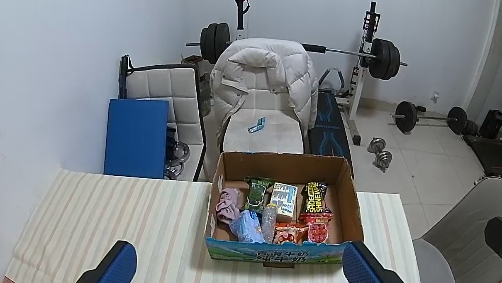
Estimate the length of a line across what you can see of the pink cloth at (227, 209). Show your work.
Actual size ~ 8.9 cm
Edge pixels: (227, 224), (228, 188)
Apparent size = sqrt((228 - 227)**2 + (224 - 188)**2) = 36 px
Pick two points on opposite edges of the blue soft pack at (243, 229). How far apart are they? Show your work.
Actual size ~ 6.4 cm
Edge pixels: (233, 233), (260, 224)
Apparent size = sqrt((260 - 233)**2 + (233 - 224)**2) = 28 px
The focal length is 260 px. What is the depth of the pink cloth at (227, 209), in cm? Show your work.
Distance from the camera = focal length * actual size / apparent size = 260 * 8.9 / 36 = 64.3 cm
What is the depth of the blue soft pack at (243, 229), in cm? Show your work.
Distance from the camera = focal length * actual size / apparent size = 260 * 6.4 / 28 = 59.4 cm
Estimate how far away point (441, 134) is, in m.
1.99
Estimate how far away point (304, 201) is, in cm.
63.1
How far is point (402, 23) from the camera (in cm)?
160.0
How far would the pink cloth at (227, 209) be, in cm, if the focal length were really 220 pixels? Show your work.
Distance from the camera = focal length * actual size / apparent size = 220 * 8.9 / 36 = 54.4 cm
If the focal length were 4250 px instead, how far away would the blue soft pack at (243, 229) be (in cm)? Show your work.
Distance from the camera = focal length * actual size / apparent size = 4250 * 6.4 / 28 = 971.4 cm
